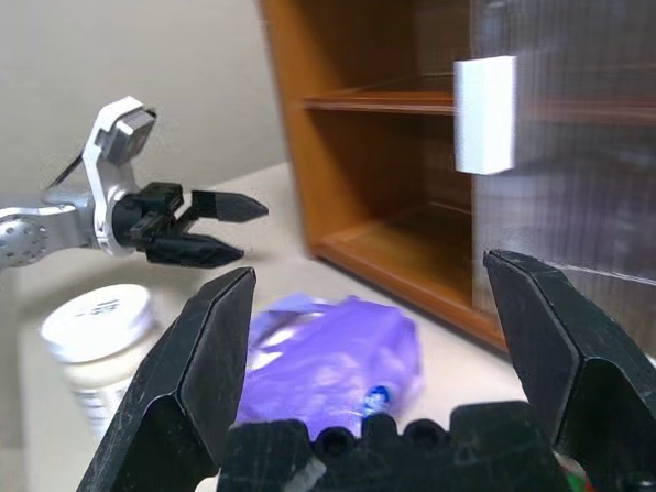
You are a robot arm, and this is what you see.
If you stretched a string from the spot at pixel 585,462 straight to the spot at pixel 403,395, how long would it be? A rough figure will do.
15 centimeters
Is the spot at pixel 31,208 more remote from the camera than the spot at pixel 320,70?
no
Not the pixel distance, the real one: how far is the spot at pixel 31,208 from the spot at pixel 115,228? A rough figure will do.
6 centimeters
